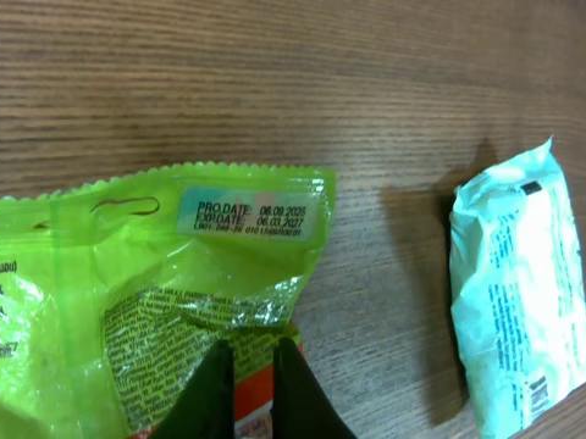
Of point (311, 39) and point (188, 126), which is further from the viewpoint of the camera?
point (311, 39)

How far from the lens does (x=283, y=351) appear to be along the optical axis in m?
0.084

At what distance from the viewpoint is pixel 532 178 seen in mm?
183

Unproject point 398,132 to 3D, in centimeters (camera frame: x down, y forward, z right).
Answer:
(-3.7, 17.3, 4.4)

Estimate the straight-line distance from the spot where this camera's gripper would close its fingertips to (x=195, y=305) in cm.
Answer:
2.2

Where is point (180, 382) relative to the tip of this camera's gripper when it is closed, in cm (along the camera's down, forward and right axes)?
(1.0, 1.0, -2.1)

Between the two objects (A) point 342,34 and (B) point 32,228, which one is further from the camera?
(A) point 342,34

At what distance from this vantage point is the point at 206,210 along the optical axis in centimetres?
10.5

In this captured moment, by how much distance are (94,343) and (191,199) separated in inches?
1.78

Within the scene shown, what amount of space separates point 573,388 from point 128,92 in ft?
0.758

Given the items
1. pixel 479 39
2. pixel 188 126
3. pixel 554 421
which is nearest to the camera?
pixel 188 126

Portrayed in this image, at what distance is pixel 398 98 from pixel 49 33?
131 mm

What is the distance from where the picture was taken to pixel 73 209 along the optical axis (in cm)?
9.8

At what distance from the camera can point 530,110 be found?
0.228 meters

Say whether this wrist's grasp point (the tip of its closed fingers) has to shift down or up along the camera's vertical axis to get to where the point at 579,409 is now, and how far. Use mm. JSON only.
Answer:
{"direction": "down", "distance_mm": 89}

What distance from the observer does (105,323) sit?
10.0 centimetres

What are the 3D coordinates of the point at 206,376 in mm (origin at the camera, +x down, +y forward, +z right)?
(29, 72, -16)

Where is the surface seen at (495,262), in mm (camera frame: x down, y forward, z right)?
(18, 171, 83)

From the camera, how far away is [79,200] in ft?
0.326

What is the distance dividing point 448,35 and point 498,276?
11.0 centimetres

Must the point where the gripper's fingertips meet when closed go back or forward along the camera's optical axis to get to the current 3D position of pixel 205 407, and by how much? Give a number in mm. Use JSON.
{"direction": "back", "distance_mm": 33}

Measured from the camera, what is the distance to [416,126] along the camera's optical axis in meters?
0.179

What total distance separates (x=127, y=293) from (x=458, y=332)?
0.489 feet

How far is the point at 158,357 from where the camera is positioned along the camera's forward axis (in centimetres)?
10.3

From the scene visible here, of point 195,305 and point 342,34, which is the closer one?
point 195,305

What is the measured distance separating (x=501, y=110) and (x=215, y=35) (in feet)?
0.516

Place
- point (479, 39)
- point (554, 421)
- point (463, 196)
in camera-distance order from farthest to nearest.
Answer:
point (554, 421) → point (479, 39) → point (463, 196)
